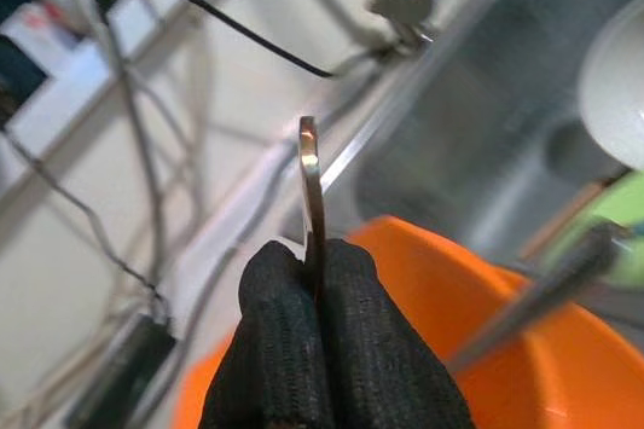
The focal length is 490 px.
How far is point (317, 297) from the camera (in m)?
0.08
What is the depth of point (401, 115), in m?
0.46
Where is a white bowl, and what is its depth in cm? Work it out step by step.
Pixel: (614, 90)
Edges: (614, 17), (614, 157)
Size in the image = 157 - 17 = 140 px
Actual size: about 12.1 cm
Depth = focal length * actual size / size in the image = 490 * 12.1 / 140 = 42.4 cm
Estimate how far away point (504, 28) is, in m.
0.49
